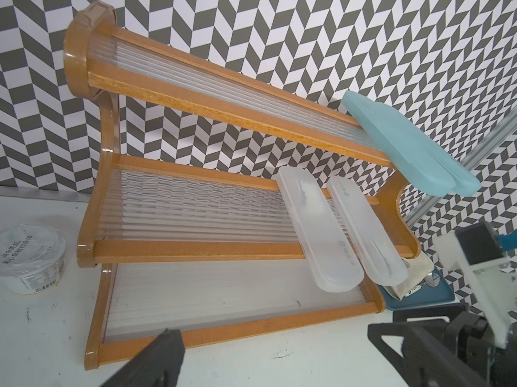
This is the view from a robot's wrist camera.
Question: Work out how far left or right the round white tub at pixel (22,253) is from the claw.
Answer: 12 inches left

Question: Along the line the hand is pointing, how far ahead of the fingertips does the round white tub at pixel (22,253) lie?
Answer: around 6 inches

